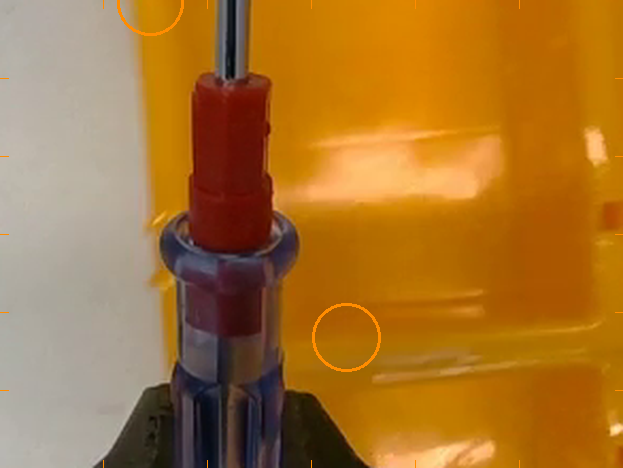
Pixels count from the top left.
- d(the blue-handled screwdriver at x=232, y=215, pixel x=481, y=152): 18.9 cm.
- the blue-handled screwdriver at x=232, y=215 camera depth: 11.3 cm.
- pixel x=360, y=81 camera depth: 28.8 cm.
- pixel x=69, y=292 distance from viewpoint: 29.1 cm.
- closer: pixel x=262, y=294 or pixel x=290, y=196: Pixel x=262, y=294.
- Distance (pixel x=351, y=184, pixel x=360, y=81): 3.4 cm.
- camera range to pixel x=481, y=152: 28.8 cm.
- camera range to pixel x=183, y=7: 27.0 cm.
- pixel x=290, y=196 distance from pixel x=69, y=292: 8.6 cm.
